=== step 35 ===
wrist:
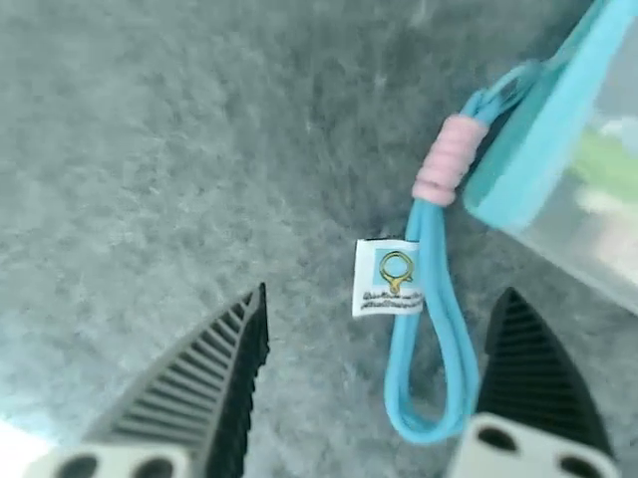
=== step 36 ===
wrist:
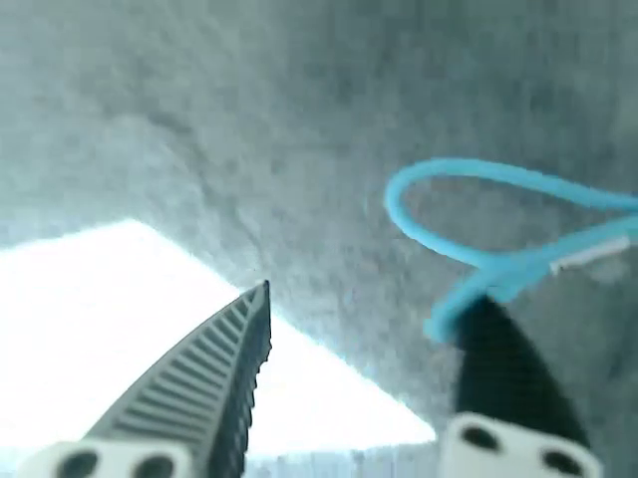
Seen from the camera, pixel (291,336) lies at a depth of 0.209 m.
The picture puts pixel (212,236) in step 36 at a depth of 0.200 m.
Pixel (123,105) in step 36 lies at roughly 0.186 m from the camera.
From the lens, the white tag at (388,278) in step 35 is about 0.172 m away.
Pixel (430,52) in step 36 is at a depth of 0.171 m.
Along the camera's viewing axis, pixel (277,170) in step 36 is 0.189 m out.
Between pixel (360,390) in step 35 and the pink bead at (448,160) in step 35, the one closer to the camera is the pink bead at (448,160) in step 35.
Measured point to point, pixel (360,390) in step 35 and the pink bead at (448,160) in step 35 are 0.098 m apart.
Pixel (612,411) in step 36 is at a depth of 0.207 m.
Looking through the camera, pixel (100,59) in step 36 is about 0.181 m away.
